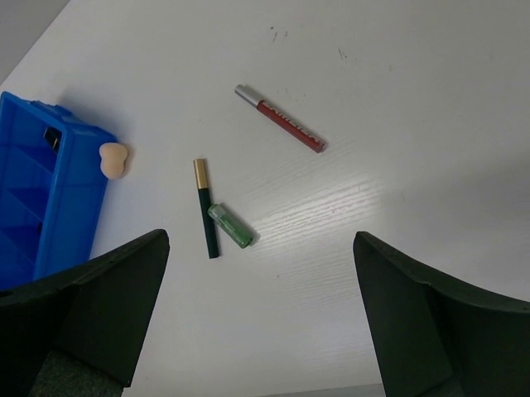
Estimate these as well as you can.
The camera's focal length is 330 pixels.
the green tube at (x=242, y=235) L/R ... left
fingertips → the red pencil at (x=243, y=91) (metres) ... 0.279
